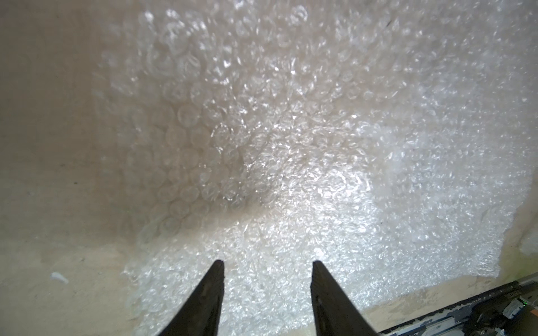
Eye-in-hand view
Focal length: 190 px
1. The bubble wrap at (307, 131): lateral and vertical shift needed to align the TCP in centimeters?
2 centimetres to the right; 5 centimetres up
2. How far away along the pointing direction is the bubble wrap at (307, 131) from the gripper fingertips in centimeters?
5 centimetres
